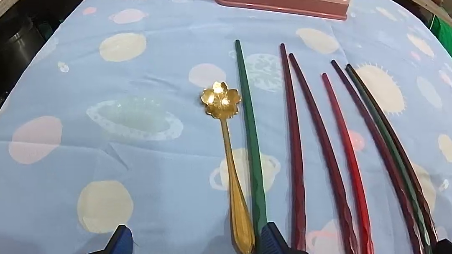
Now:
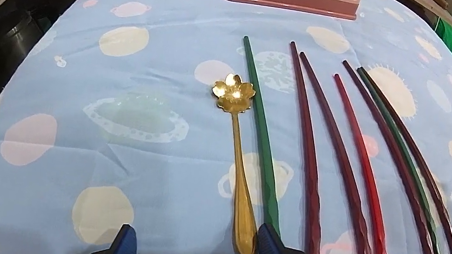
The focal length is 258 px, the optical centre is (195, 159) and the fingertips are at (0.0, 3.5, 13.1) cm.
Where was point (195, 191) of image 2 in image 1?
[189, 185]
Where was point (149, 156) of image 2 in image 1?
[147, 152]
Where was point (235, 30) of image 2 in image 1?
[228, 34]
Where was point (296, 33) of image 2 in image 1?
[287, 35]
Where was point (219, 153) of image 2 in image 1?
[211, 150]
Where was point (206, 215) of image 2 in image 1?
[201, 206]
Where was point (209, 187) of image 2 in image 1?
[202, 181]
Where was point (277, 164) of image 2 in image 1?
[265, 158]
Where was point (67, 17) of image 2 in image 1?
[68, 25]
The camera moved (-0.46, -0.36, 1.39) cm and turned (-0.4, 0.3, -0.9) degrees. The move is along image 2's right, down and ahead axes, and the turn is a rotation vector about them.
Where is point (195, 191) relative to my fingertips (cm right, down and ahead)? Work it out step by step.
In image 1: (189, 185)
Lens distortion: small
Corrected for the turn = (189, 185) rotated by (0.4, -0.3, 0.9) degrees = (187, 183)
Parallax in x = 187 - 195 = -8 px, too small to triangulate
Depth by eye ≈ 13.8 cm
Right of the camera = (x - centre x) × depth / focal length = (195 - 195) × 13.8 / 258 = 0.0 cm
Down from the camera = (y - centre y) × depth / focal length = (191 - 159) × 13.8 / 258 = 1.7 cm
Offset = (right, down, depth) - fingertips = (0.0, 1.7, 13.8) - (0.0, 3.5, 13.1) = (0.0, -1.8, 0.7) cm
Between the fingers? maybe
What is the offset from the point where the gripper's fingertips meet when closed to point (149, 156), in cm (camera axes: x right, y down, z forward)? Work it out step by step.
In image 1: (147, 152)
Lens distortion: small
Corrected for the turn = (147, 152) rotated by (0.4, -0.3, 0.9) degrees = (146, 149)
Parallax in y = 149 - 156 = -7 px, too small to triangulate
Depth by eye ≈ 14.8 cm
Right of the camera = (x - centre x) × depth / focal length = (149 - 195) × 14.8 / 258 = -2.6 cm
Down from the camera = (y - centre y) × depth / focal length = (156 - 159) × 14.8 / 258 = -0.2 cm
Offset = (right, down, depth) - fingertips = (-2.6, -0.2, 14.8) - (0.0, 3.5, 13.1) = (-2.6, -3.7, 1.7) cm
Between the fingers? no
